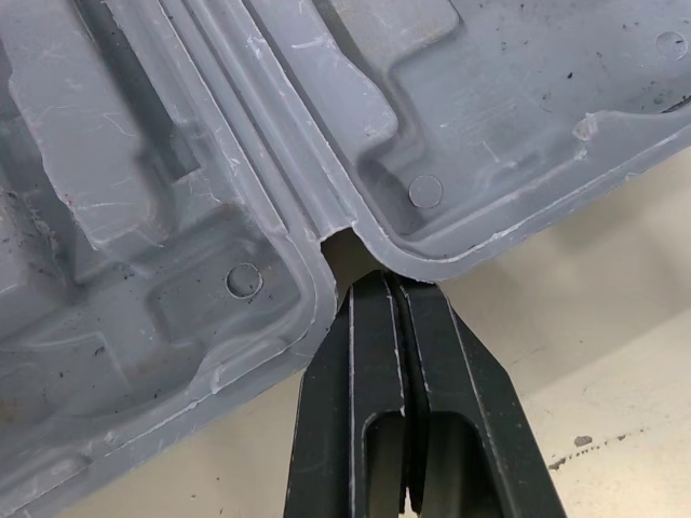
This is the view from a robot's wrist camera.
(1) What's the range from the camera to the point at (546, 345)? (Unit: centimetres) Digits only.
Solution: 11.0
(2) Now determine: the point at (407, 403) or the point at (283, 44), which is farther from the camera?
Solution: point at (283, 44)
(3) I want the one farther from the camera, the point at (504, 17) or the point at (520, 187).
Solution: point at (504, 17)
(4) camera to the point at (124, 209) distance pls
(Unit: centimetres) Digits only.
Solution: 9.4
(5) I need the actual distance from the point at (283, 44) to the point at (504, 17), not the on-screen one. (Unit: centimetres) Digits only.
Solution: 5.7
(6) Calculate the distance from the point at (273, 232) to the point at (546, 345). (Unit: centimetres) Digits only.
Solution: 7.8
